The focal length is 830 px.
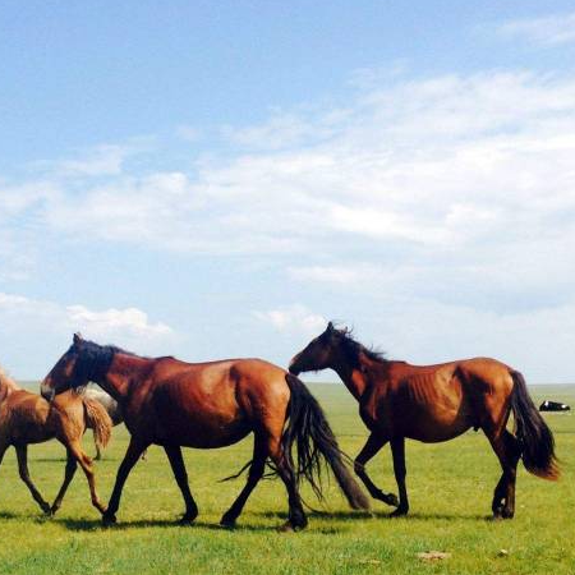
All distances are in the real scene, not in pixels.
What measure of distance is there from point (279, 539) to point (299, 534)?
1.63 feet

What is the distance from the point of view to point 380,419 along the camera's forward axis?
565 inches

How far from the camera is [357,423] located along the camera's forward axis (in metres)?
51.7

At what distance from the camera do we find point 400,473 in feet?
46.7

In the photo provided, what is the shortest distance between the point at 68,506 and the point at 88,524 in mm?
2780

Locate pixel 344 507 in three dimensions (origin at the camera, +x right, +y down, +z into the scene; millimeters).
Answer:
(1036, 4048, 15426)

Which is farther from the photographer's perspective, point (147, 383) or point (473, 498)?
point (473, 498)

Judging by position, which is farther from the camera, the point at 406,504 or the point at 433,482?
the point at 433,482

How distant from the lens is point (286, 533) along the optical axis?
1236 centimetres

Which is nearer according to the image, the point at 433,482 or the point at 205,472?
the point at 433,482

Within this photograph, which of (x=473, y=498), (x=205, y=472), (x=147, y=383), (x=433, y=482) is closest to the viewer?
(x=147, y=383)

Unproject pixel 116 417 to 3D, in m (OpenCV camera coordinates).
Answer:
(-5.42, 4.13, 26.35)

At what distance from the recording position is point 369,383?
14658 millimetres

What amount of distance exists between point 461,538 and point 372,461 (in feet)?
42.2

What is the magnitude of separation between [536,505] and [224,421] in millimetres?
6269

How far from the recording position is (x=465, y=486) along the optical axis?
18603mm

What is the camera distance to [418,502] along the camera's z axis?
15920mm

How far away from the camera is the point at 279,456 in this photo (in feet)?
41.3

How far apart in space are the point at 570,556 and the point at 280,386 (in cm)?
463

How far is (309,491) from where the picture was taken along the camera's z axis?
18231 millimetres

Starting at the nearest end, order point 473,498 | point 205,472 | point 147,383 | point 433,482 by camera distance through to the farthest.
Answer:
1. point 147,383
2. point 473,498
3. point 433,482
4. point 205,472

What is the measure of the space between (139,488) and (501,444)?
8.68 meters

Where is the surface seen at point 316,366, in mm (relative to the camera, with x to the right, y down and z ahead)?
(515, 1426, 15129)
